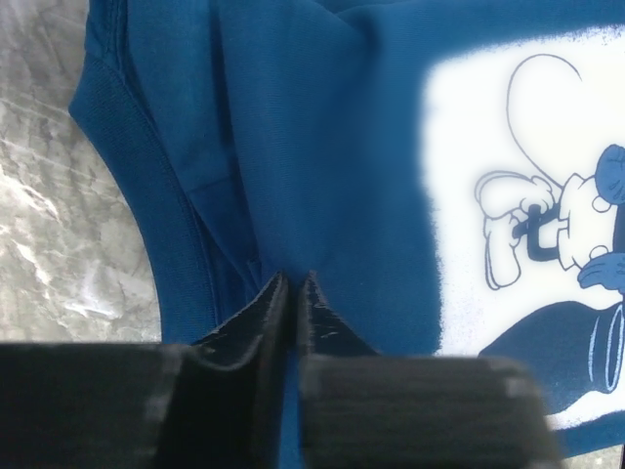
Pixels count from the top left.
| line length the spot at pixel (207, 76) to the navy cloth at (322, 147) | 5.0 centimetres |
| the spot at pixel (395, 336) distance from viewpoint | 16.2 centimetres |
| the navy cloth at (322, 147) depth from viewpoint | 14.9 centimetres |
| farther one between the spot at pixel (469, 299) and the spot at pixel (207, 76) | the spot at pixel (469, 299) |
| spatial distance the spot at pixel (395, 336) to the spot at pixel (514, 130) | 9.9 centimetres |
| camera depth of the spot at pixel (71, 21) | 14.4 centimetres |
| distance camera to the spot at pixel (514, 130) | 15.6 centimetres |
